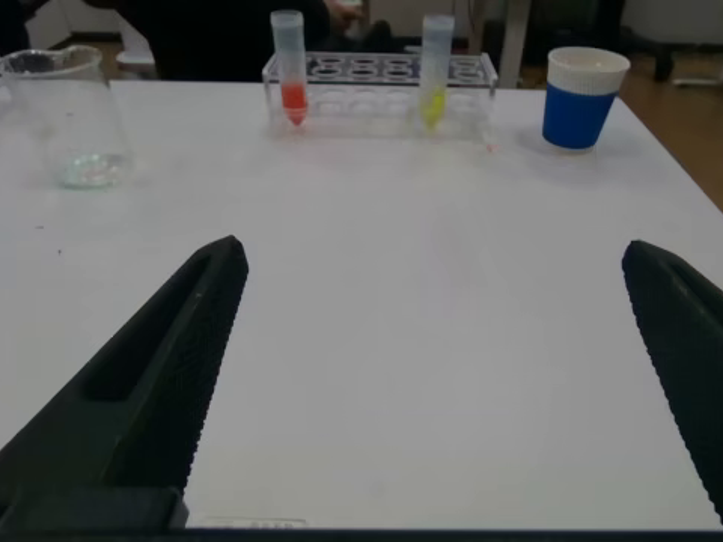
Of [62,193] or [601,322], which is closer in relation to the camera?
[601,322]

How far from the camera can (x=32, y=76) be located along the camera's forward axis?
1.368 feet

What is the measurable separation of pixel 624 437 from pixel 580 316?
9.4 centimetres

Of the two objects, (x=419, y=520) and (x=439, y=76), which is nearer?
(x=419, y=520)

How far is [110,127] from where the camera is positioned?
46.9cm

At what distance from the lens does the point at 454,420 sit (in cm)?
27.2

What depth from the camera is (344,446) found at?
0.263 meters

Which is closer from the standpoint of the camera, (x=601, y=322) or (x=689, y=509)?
(x=689, y=509)

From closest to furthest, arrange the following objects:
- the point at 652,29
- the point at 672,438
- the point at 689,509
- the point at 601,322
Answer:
the point at 689,509, the point at 672,438, the point at 601,322, the point at 652,29

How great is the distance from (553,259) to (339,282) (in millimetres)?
170

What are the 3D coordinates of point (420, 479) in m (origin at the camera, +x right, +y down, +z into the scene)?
(0.031, 0.107, 0.247)

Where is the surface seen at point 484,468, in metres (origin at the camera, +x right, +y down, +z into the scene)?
(0.064, 0.103, 0.249)

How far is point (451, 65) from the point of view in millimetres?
545

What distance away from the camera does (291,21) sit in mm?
480

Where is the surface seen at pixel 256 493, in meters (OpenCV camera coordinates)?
(-0.052, 0.111, 0.246)

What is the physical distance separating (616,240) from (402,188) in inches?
7.69

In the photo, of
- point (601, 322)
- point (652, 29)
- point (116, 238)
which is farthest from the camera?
point (652, 29)

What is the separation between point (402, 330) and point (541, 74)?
295.5cm

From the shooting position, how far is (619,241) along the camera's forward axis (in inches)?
15.50

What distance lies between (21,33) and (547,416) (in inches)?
101.13

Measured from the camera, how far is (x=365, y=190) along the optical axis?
1.530ft

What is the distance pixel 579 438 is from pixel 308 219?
0.275 meters

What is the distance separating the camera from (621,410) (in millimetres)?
271
